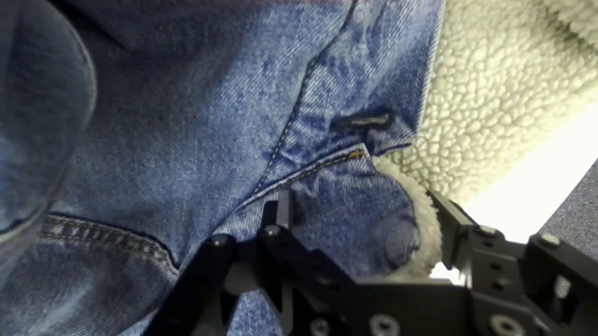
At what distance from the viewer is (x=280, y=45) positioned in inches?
5.27

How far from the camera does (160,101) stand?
0.460ft

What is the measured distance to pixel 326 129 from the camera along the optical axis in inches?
5.86

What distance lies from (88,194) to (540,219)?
35.8cm

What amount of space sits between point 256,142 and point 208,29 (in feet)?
0.17

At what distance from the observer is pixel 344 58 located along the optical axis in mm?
140

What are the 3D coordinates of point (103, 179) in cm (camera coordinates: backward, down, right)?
(-14.8, 0.6, -8.8)

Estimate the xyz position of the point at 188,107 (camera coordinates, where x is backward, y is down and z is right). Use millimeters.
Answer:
(-141, -26, -46)

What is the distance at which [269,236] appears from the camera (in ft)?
0.39

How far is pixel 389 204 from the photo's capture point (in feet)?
0.48

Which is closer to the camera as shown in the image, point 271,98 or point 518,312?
point 518,312

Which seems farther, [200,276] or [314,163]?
[314,163]

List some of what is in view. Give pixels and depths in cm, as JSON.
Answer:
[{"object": "denim jacket", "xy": [233, 121], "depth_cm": 14.3}]

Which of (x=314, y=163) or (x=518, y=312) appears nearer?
(x=518, y=312)

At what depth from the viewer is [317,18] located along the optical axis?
131 millimetres

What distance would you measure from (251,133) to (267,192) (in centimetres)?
3.1

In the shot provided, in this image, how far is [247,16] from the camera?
0.427 feet
